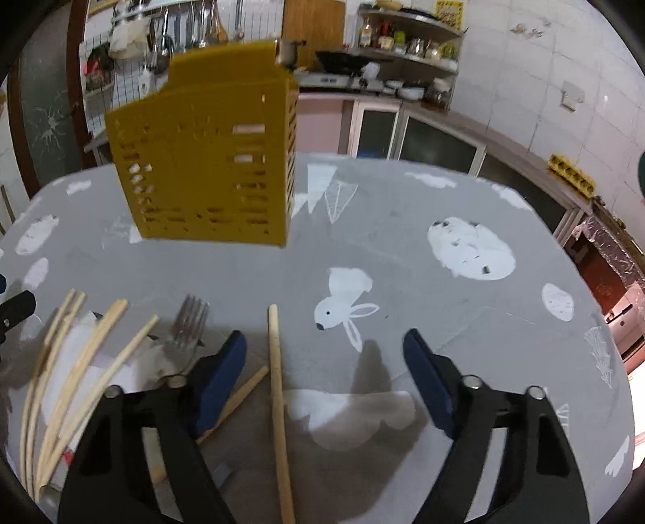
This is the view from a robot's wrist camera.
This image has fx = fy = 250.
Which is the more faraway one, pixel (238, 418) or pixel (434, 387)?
Pixel (238, 418)

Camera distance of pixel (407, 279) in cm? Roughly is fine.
19 centimetres

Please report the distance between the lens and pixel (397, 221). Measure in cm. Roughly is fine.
24 centimetres

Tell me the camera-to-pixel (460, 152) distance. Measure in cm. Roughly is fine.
98 centimetres

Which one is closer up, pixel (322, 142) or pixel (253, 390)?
Pixel (253, 390)

